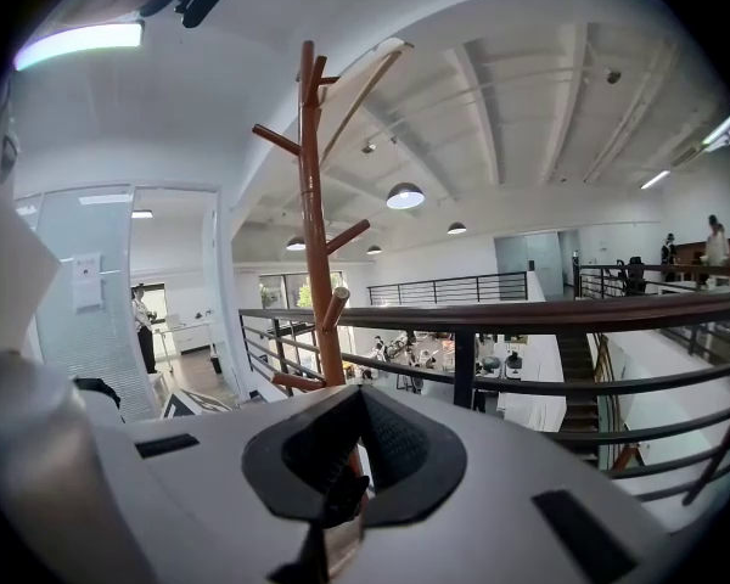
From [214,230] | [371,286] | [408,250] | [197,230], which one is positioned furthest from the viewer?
[371,286]

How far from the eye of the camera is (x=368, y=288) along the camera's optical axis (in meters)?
7.75

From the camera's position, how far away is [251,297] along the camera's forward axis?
481.5 cm

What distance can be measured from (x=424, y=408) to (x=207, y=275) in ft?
10.05

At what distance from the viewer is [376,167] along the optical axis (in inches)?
140.29

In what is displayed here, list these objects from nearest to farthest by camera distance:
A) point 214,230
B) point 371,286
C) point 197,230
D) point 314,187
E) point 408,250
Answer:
point 314,187, point 214,230, point 197,230, point 408,250, point 371,286

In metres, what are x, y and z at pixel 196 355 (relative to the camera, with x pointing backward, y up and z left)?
(-3.151, -1.430, 3.795)

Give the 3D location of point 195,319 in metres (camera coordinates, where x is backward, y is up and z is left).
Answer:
(-3.055, -0.568, 3.592)

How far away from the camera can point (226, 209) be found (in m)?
1.76

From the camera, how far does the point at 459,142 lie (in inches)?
113.35

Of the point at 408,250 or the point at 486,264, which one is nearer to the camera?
the point at 486,264

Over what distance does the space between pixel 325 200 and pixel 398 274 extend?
3.66 meters

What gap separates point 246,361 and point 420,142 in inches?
180.36

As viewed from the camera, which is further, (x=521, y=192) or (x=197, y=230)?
(x=521, y=192)

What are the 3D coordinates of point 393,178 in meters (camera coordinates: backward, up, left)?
(-4.030, 2.738, -0.693)

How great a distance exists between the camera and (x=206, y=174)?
4.954 ft

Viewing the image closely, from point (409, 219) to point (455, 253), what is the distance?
1940mm

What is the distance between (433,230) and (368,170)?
9.707 ft

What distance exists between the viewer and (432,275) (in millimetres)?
5953

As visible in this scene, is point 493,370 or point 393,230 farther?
point 393,230

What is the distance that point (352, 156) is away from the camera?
123.30 inches

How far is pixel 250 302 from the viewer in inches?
188.40

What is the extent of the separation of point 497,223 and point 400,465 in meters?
6.18
